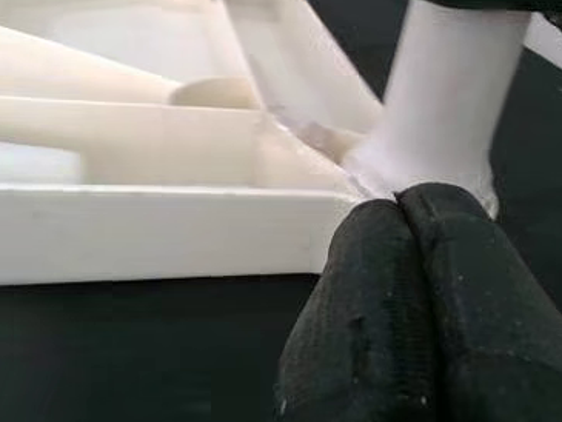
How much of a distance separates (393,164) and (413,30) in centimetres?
4.8

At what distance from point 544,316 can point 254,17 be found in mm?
377

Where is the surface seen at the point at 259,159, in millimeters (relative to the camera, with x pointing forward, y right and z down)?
(230, -7, -19)

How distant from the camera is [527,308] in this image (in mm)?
64

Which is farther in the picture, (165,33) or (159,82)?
(165,33)

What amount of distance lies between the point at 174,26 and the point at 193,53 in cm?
3.7

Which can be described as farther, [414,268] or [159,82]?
[159,82]

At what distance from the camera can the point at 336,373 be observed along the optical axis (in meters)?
0.062

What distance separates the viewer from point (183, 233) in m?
0.198

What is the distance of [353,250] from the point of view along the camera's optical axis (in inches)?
3.06

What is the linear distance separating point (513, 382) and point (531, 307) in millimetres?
10

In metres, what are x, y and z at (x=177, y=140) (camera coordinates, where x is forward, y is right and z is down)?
(0.225, -0.036, -0.025)

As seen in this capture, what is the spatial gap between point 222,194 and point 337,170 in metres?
0.046

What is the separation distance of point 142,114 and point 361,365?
0.580 ft

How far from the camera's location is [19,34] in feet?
0.832

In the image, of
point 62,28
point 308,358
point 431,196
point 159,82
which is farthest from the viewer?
point 62,28

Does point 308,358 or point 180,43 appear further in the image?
point 180,43

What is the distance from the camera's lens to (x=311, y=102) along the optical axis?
0.336 m

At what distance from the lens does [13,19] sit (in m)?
0.350

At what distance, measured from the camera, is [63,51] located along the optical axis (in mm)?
250

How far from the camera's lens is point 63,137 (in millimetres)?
217

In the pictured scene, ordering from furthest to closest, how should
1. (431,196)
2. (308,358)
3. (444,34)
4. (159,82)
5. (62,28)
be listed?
(62,28)
(159,82)
(444,34)
(431,196)
(308,358)

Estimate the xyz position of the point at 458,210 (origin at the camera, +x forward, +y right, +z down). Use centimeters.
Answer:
(8.1, 2.4, 0.0)
